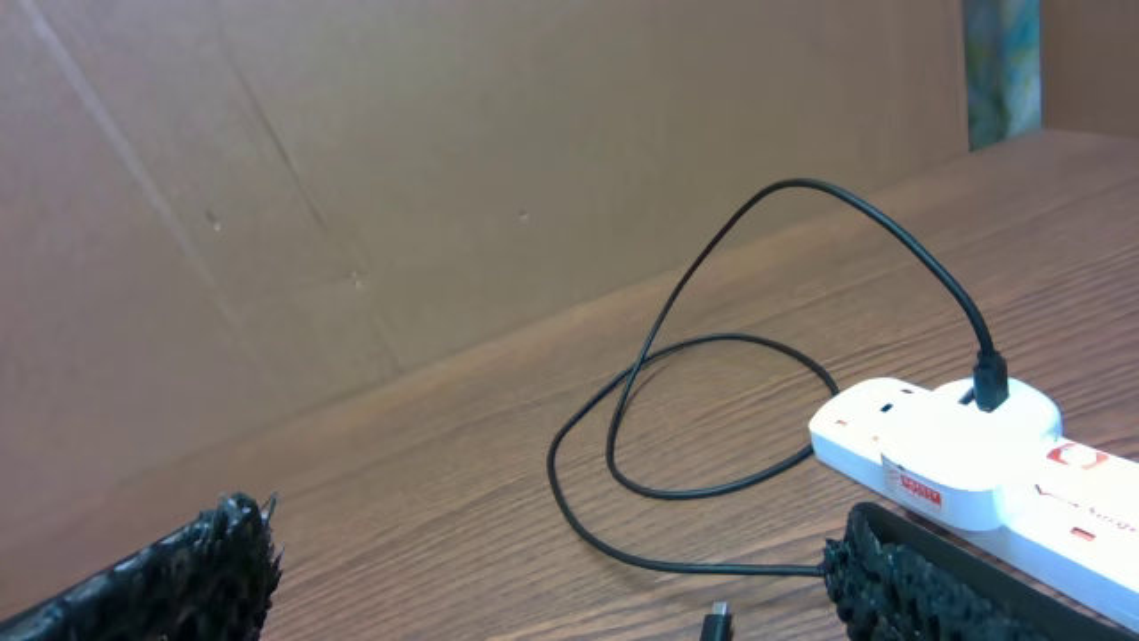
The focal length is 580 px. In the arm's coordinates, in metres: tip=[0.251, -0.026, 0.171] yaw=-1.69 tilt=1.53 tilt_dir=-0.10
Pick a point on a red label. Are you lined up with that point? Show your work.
Red label: pixel (912, 486)
Going straight down, the gripper lands: below the image
Error right in the image ~ 0.107 m
Error up in the image ~ 0.128 m
Image right, in the arm's axes = (cos(yaw), sin(yaw)) = (cos(-1.69), sin(-1.69)) = (-0.119, -0.993)
Image up, in the arm's axes = (-sin(yaw), cos(yaw)) = (0.993, -0.119)
Move = error right * image right + error up * image up = 0.107 * (-0.119, -0.993) + 0.128 * (0.993, -0.119) = (0.114, -0.121) m
Goal = tip + move = (0.251, -0.026) + (0.114, -0.121) = (0.365, -0.147) m
Distance to move = sqrt(0.114**2 + (-0.121)**2) = 0.166 m
Lined up (within 0.02 m)? 0.166 >= 0.02, so no
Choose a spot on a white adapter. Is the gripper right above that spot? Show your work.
White adapter: pixel (1022, 490)
Going straight down, the gripper lands: below the image
Error right in the image ~ 0.144 m
Error up in the image ~ 0.114 m
Image right, in the arm's axes = (cos(yaw), sin(yaw)) = (cos(-1.69), sin(-1.69)) = (-0.119, -0.993)
Image up, in the arm's axes = (-sin(yaw), cos(yaw)) = (0.993, -0.119)
Move = error right * image right + error up * image up = 0.144 * (-0.119, -0.993) + 0.114 * (0.993, -0.119) = (0.096, -0.157) m
Goal = tip + move = (0.251, -0.026) + (0.096, -0.157) = (0.347, -0.183) m
Distance to move = sqrt(0.096**2 + (-0.157)**2) = 0.184 m
Lined up (within 0.02 m)? 0.184 >= 0.02, so no
